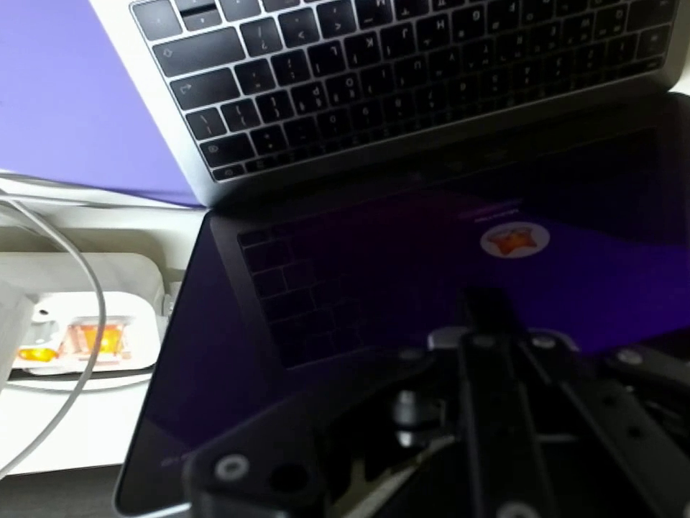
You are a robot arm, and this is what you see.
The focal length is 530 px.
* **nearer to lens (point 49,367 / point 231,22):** Point 231,22.
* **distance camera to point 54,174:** 320 mm.
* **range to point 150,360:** 373 mm.
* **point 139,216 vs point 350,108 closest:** Point 350,108.
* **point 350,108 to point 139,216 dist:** 152 mm.
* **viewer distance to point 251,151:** 314 mm.
